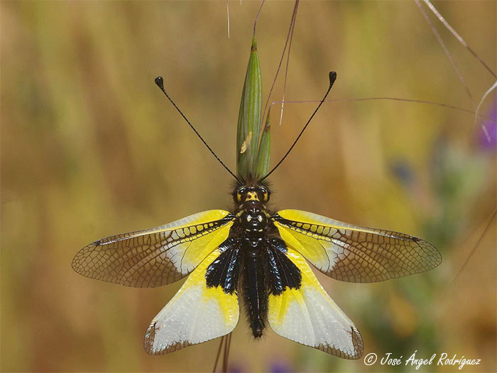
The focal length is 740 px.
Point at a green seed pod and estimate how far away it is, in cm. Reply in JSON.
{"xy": [249, 118], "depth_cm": 9.9}
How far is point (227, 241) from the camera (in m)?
0.105
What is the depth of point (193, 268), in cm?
10.4
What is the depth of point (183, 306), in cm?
10.4
